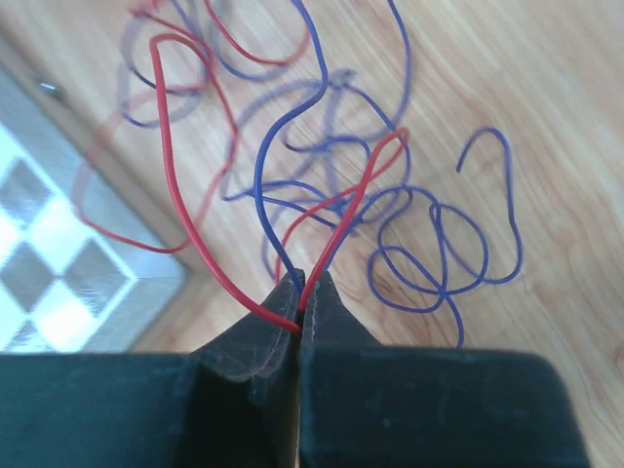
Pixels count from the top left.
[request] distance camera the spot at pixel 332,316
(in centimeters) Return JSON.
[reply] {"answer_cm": 9.7}
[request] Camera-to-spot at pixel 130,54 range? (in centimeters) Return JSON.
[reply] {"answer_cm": 22.7}
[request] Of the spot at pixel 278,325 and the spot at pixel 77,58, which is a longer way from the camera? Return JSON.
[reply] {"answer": "spot at pixel 77,58"}
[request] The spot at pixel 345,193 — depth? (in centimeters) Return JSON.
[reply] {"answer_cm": 19.9}
